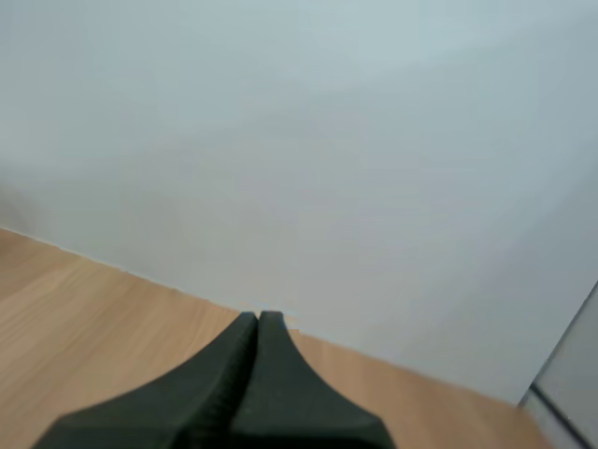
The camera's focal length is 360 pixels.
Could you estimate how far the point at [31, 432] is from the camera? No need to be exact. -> About 0.26 m from the camera.
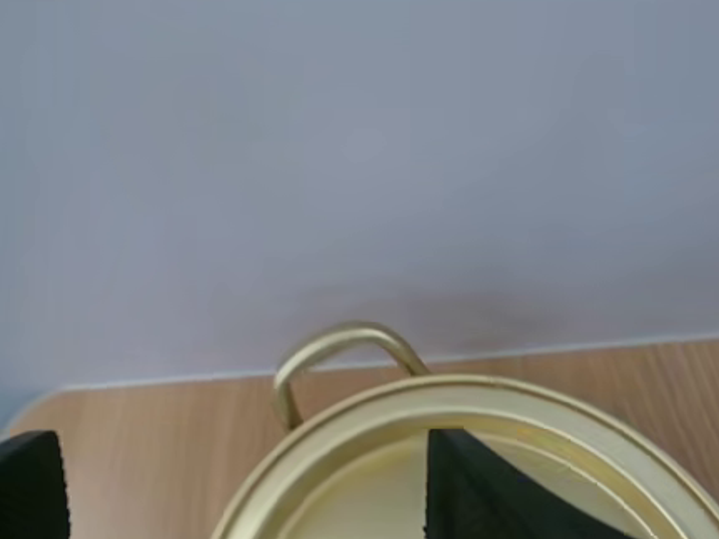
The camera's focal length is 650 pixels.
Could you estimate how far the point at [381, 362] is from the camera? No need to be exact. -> About 0.32 m from the camera.
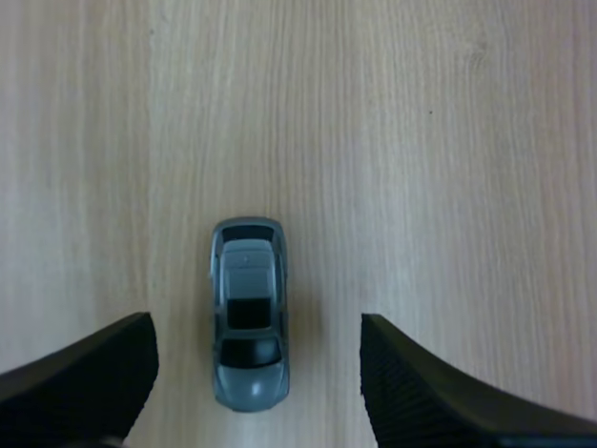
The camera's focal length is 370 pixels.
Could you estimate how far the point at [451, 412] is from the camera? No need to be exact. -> About 0.06 m from the camera.
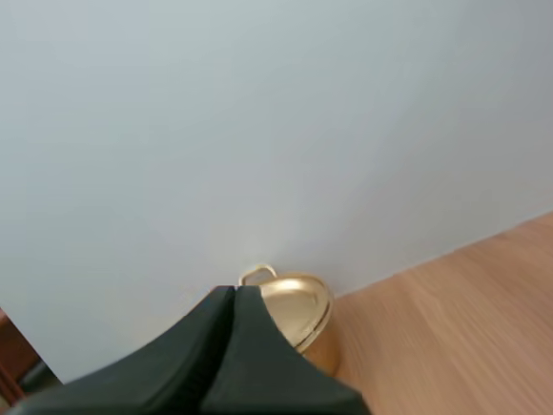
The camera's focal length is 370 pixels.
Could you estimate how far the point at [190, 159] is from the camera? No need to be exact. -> About 0.46 m from the camera.
